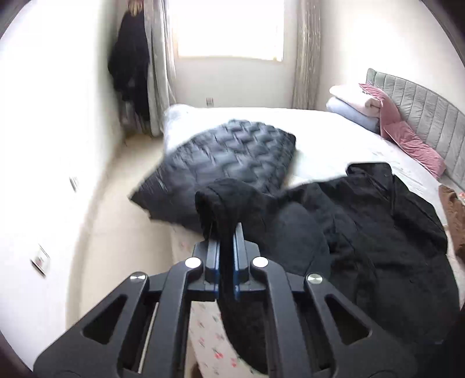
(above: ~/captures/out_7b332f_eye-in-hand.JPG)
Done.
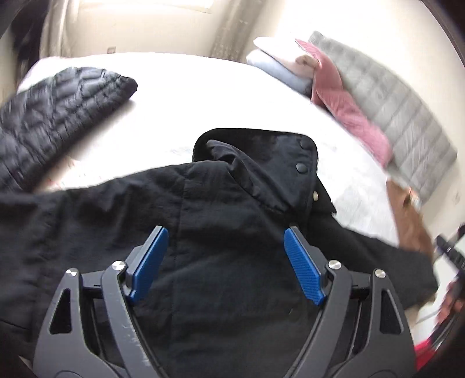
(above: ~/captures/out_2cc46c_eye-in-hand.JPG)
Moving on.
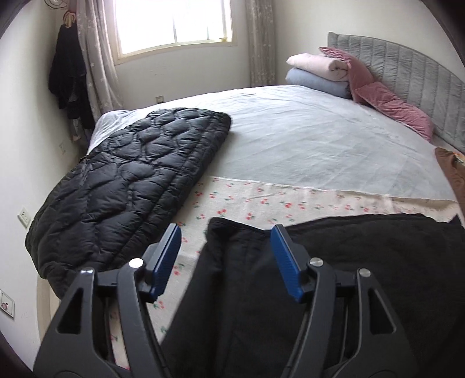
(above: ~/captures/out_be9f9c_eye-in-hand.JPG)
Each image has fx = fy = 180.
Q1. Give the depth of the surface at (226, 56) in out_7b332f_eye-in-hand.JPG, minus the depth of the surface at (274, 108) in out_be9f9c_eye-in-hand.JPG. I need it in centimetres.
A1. 97.0

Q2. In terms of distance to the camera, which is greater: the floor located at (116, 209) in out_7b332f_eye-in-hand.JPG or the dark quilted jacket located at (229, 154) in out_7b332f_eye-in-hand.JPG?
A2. floor

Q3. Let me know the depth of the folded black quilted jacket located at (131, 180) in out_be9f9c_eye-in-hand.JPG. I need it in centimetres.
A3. 26.6

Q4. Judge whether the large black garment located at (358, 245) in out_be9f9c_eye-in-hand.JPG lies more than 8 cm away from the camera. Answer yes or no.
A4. yes

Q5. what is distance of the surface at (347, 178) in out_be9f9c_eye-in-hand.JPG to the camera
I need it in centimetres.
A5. 33.8

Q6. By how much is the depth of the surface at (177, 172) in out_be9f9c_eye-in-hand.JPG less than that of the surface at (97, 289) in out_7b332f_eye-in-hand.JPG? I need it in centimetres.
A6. 23.2

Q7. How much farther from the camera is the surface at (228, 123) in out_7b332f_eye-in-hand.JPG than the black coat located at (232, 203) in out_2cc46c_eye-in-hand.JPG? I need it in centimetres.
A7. 53.9

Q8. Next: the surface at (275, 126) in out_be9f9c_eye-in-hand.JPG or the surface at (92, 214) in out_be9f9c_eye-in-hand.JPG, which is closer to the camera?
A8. surface at (92, 214) in out_be9f9c_eye-in-hand.JPG

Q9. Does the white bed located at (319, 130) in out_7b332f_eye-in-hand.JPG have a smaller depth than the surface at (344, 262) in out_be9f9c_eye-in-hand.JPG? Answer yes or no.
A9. no

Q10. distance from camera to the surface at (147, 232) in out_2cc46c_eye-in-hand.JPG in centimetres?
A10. 15.5

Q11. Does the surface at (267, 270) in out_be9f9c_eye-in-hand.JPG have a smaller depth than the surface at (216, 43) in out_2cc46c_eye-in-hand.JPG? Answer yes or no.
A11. yes

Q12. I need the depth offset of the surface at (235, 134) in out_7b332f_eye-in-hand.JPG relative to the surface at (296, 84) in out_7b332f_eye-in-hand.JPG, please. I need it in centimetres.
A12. -142.0

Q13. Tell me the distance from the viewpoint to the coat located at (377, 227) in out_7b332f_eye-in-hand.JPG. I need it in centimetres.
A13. 30.5

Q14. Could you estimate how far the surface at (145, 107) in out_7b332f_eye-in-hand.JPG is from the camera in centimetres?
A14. 149.6

